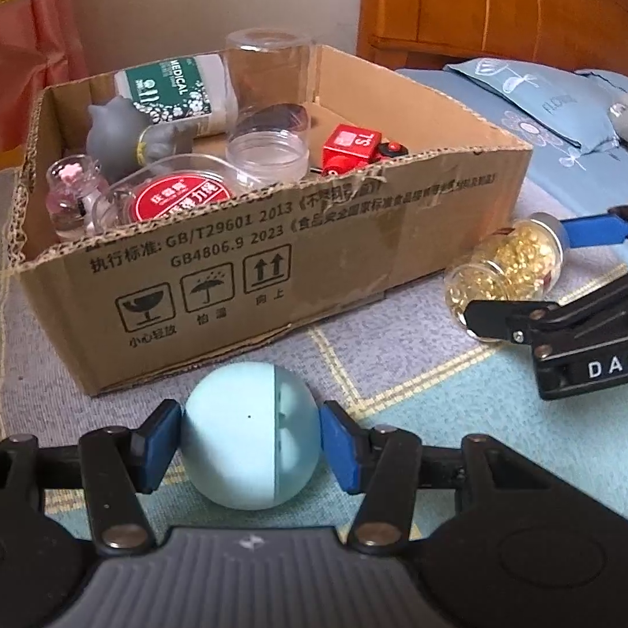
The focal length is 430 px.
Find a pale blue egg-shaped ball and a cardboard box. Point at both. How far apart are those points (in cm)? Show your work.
Pale blue egg-shaped ball: pixel (251, 424), depth ≈ 13.3 cm
Cardboard box: pixel (123, 304), depth ≈ 14.5 cm
Offset across the image ≈ 5.9 cm
Depth offset = 14.5 − 13.3 = 1.2 cm
Distance = √(offset across the image² + depth offset²) = √(5.9² + 1.2²) = 6.0 cm
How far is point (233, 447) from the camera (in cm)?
13.1
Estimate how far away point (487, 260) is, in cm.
20.3
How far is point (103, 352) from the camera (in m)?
0.157
